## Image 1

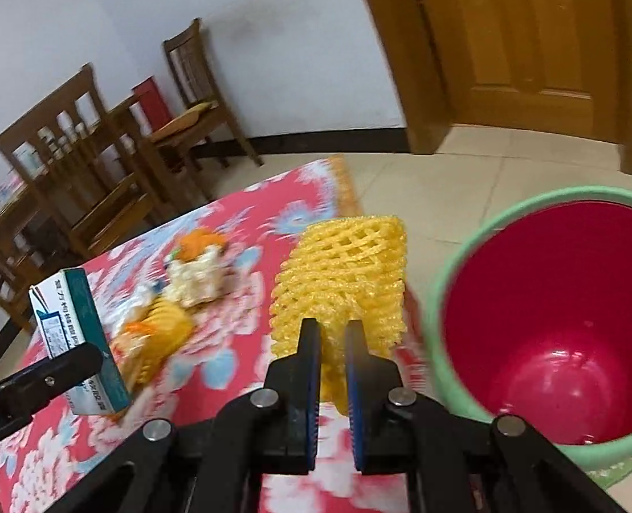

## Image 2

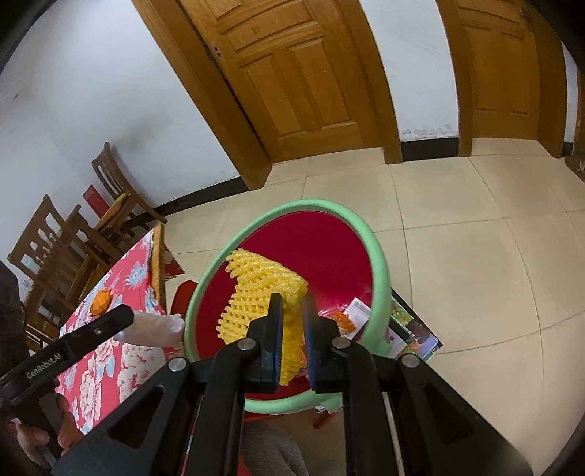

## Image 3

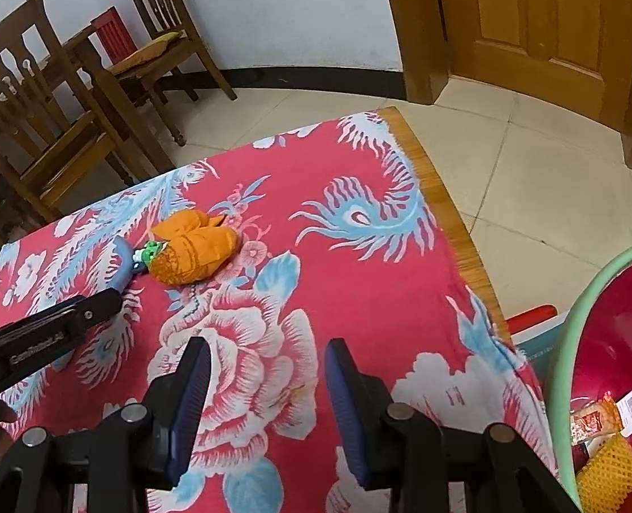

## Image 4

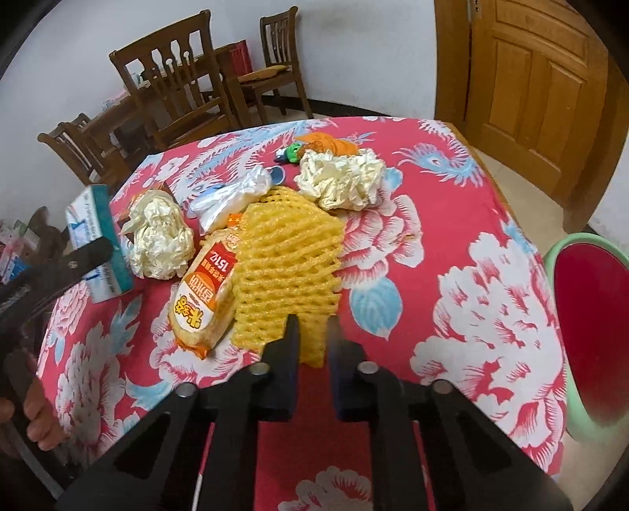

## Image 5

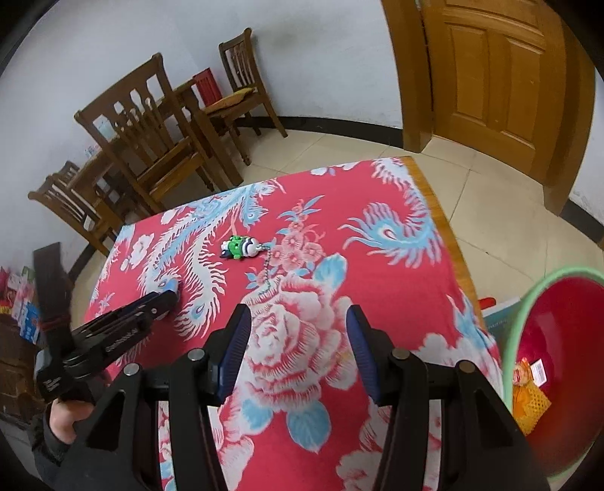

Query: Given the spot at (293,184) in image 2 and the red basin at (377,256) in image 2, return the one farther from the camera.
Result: the spot at (293,184) in image 2
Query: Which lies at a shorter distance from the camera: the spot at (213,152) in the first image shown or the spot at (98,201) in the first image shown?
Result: the spot at (98,201) in the first image shown
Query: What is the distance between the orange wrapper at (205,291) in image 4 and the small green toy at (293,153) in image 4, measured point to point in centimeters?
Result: approximately 17.0 centimetres
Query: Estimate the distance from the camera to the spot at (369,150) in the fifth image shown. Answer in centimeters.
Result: approximately 123.6 centimetres
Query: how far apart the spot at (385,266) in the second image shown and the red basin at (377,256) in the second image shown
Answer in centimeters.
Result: approximately 1.1 centimetres
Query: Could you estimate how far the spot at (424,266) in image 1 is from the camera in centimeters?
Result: approximately 99.5 centimetres
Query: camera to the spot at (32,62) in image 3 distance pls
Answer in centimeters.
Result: approximately 60.2 centimetres
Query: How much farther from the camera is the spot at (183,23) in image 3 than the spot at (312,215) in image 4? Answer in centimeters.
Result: 114.6 centimetres
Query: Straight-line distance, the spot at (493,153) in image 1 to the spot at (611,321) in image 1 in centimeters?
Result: approximately 110.1 centimetres
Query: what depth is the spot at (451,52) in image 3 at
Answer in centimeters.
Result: approximately 118.0 centimetres
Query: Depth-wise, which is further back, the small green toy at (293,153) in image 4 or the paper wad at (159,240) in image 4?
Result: the small green toy
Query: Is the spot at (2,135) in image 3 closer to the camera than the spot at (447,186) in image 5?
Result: yes
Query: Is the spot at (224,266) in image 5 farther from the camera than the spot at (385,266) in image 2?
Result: yes
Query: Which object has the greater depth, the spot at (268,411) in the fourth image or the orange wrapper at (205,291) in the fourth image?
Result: the orange wrapper at (205,291) in the fourth image
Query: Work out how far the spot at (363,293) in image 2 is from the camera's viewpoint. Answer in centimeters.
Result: approximately 39.9 centimetres
